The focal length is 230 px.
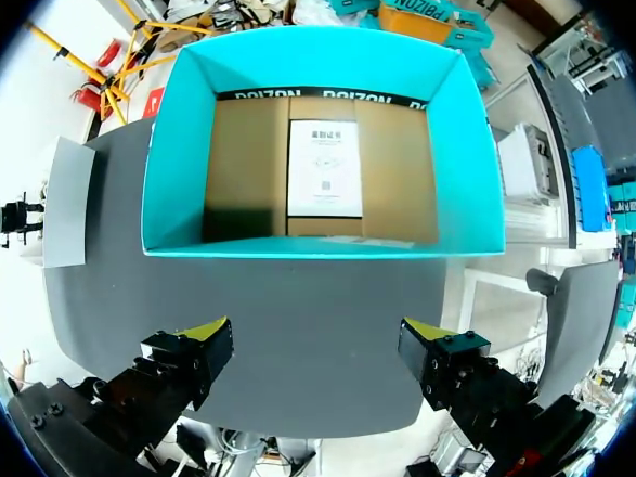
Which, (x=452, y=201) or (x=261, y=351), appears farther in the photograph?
(x=261, y=351)

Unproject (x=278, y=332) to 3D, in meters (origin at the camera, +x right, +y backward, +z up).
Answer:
(-0.064, -0.347, -0.152)

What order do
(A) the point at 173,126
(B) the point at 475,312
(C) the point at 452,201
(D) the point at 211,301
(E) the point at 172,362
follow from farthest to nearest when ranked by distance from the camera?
(B) the point at 475,312
(D) the point at 211,301
(C) the point at 452,201
(A) the point at 173,126
(E) the point at 172,362

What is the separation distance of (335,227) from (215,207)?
0.641 feet

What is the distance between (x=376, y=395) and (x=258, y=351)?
0.237 m

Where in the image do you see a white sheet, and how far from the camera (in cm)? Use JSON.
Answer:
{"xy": [325, 169], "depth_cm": 35.0}

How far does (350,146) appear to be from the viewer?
35.0 cm

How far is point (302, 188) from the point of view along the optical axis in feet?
1.145

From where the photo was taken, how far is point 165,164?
0.222 meters

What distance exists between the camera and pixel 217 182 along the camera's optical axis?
13.52 inches

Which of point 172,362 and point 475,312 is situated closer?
point 172,362

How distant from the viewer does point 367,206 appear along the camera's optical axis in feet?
1.147

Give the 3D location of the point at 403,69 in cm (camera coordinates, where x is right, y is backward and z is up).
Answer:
(12.9, -25.9, 25.6)

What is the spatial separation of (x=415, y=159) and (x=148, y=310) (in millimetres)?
569

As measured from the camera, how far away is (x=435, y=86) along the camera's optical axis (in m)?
0.279

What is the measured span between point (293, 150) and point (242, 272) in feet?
0.696

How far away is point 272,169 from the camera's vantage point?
34.8cm

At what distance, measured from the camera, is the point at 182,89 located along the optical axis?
0.224m
